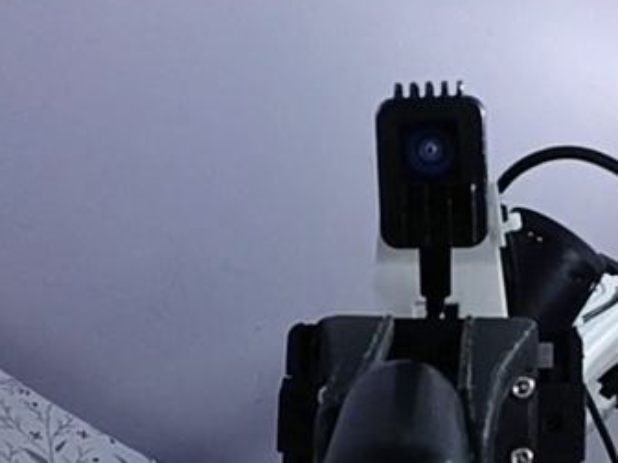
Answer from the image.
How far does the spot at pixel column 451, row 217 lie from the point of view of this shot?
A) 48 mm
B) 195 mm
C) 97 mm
B
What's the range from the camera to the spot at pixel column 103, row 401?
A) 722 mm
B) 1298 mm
A
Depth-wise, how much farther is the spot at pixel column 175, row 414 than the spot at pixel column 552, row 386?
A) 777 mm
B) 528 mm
B
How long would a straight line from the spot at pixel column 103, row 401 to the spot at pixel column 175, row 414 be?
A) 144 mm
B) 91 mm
B
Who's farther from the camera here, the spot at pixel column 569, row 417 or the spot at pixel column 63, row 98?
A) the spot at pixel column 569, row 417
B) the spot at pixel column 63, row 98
B
